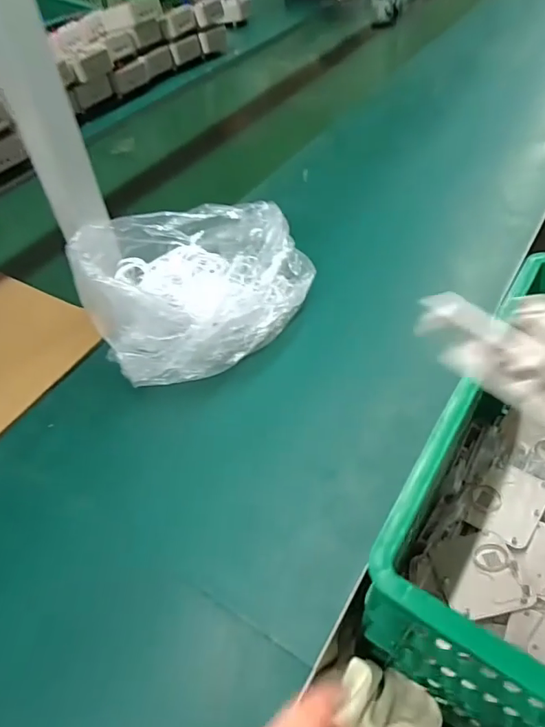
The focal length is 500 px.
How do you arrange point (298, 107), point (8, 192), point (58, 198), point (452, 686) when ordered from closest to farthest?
point (452, 686) → point (58, 198) → point (8, 192) → point (298, 107)

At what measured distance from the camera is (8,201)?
0.948 metres

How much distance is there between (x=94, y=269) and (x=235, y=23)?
4.431 ft

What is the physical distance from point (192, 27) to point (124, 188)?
618 millimetres

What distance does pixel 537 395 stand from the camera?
10.74 inches

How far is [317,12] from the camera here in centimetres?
165.4

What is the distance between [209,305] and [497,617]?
509mm

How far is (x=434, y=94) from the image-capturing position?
114.7 centimetres

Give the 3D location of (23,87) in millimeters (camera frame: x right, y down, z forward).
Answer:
(-211, -234, 432)

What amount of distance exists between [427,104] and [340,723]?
45.84 inches

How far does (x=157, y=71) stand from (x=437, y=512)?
1.139 meters

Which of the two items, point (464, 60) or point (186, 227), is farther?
point (464, 60)

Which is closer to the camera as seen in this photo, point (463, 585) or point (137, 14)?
point (463, 585)

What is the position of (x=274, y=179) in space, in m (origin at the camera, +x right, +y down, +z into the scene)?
(0.004, -0.325, 0.893)

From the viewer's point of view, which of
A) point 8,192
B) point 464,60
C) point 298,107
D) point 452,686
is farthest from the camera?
point 464,60

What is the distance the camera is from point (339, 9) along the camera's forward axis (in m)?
1.683

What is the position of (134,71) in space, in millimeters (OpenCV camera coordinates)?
(-311, -654, 1146)

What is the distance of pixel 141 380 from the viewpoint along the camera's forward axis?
21.62 inches

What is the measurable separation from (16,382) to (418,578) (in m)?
0.568

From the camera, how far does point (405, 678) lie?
0.507m

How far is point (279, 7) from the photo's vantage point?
5.417 ft

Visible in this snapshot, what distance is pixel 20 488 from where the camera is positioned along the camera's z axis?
51.2cm
